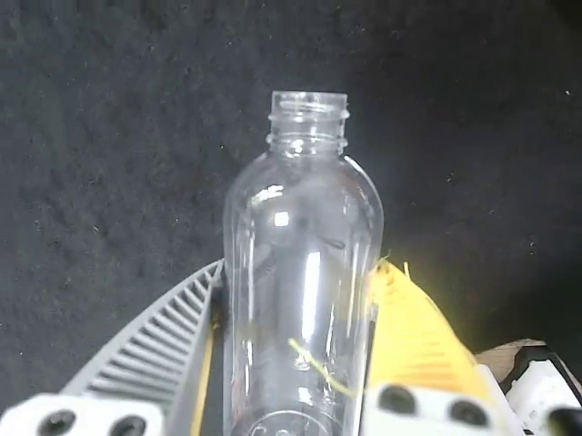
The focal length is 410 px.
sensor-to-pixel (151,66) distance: 0.194 m
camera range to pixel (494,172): 0.191 m
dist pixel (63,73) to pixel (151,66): 0.045 m
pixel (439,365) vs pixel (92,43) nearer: pixel (439,365)
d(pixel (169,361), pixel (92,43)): 0.157 m
